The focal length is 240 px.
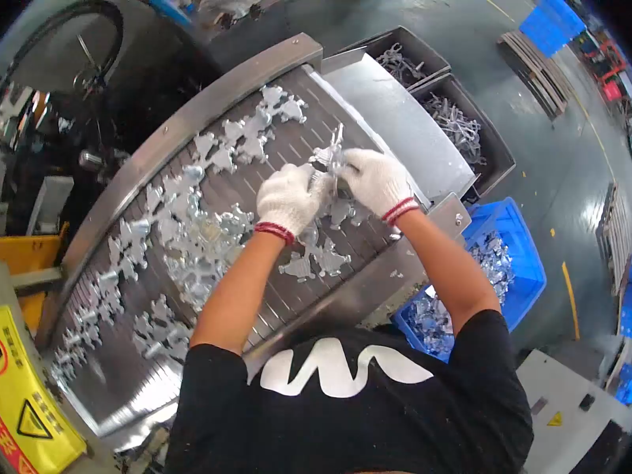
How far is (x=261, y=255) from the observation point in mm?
371

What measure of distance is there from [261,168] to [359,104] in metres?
0.480

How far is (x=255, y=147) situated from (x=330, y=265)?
1.014 feet

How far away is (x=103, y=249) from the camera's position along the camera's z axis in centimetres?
48.7

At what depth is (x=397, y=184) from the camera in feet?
1.274

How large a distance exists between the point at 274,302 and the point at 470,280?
399 mm

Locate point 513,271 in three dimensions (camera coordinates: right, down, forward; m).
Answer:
(0.744, 0.114, 0.678)

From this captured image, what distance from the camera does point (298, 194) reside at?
398 mm

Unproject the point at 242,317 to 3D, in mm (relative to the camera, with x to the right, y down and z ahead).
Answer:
(-109, 119, 333)

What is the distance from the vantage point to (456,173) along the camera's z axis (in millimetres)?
782

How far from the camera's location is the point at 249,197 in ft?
1.693

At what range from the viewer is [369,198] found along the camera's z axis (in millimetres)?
396

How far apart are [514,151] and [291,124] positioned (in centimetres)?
247.9

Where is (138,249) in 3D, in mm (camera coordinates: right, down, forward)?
(-452, 24, 495)

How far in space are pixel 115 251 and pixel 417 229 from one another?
710mm

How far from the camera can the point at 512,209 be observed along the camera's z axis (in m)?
0.554

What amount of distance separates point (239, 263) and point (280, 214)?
10.2 cm

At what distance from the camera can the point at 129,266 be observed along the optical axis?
484mm
